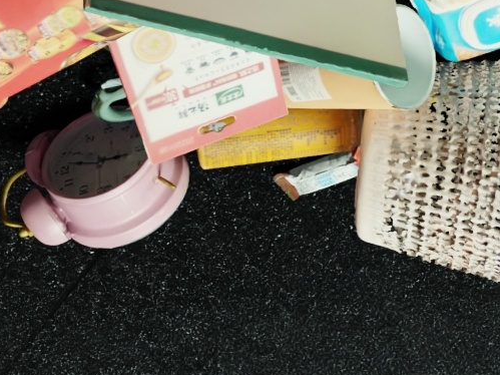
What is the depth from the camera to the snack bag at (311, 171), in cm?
91.7
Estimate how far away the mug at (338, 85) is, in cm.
71.3
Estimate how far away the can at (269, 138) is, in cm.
81.0
